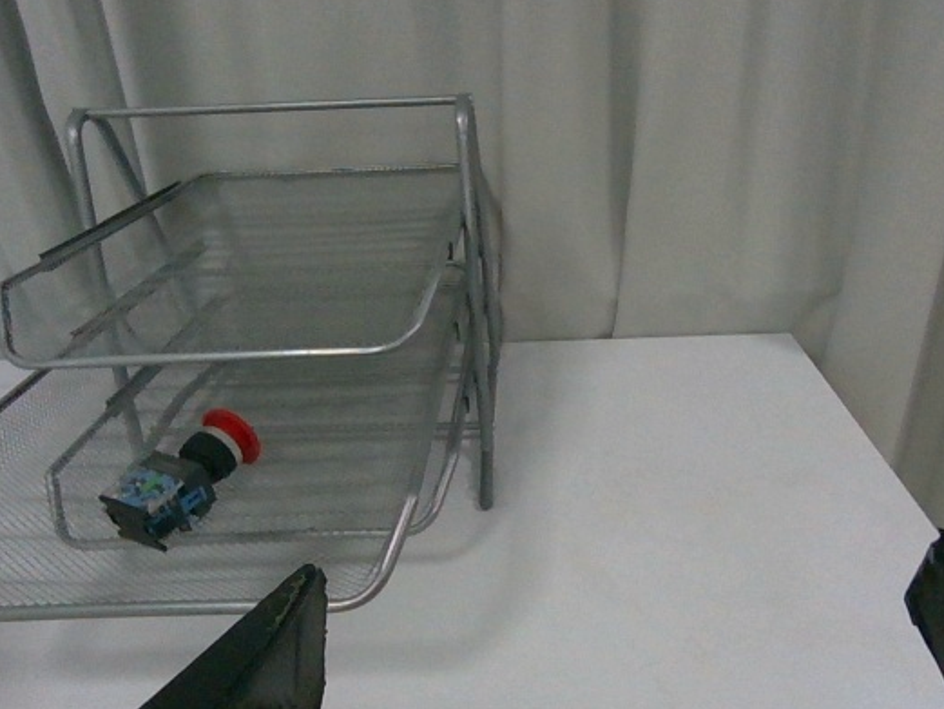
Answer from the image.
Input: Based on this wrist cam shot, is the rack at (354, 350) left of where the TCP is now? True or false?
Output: True
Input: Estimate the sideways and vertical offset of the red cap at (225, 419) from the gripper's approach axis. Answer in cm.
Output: It's 18.1 cm left and 13.8 cm down.
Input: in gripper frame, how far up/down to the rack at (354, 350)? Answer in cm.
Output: Move 10.4 cm down.
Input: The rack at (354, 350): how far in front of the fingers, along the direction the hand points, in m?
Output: Looks like 0.285 m.
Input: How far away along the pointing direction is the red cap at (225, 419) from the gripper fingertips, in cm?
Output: I'd say 26.8 cm.
